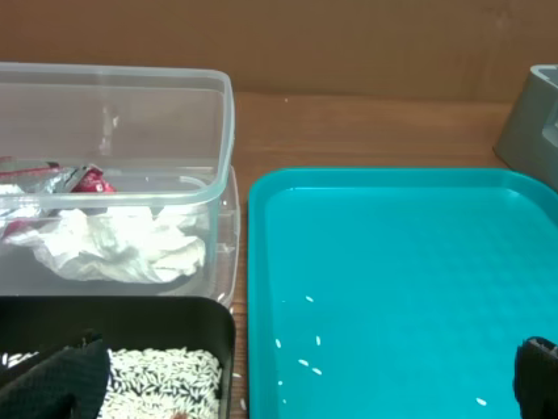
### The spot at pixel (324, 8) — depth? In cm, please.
It's roughly 53.8cm from the lens.

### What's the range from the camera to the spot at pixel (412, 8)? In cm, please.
The camera is 53.6cm from the spot at pixel (412, 8).

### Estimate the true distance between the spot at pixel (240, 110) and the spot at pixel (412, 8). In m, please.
About 0.260m, straight-line.

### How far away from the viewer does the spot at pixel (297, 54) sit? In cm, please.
Roughly 57.3cm.

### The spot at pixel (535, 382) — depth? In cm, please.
8.4cm from the camera.

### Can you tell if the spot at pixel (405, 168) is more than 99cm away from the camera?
no

